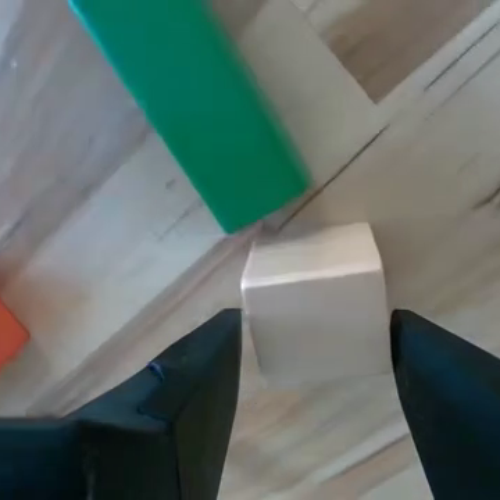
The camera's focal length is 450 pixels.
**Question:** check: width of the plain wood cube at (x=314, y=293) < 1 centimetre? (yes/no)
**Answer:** no

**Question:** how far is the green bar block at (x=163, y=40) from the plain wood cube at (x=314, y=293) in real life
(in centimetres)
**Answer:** 6.2 centimetres

